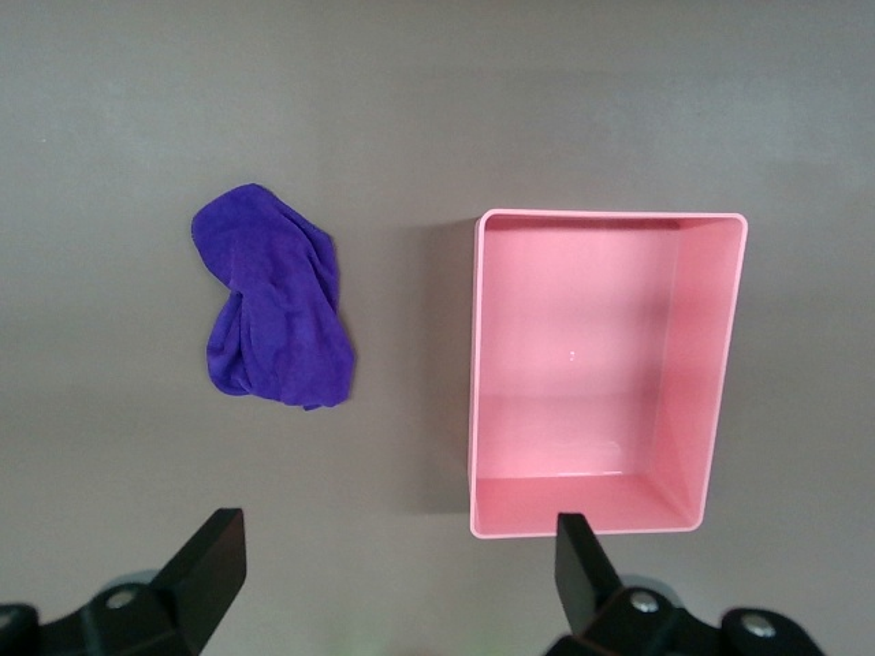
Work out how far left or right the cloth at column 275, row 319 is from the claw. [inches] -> Left by 6.0 in
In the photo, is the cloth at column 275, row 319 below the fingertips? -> No
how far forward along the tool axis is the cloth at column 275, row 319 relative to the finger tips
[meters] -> 0.376 m
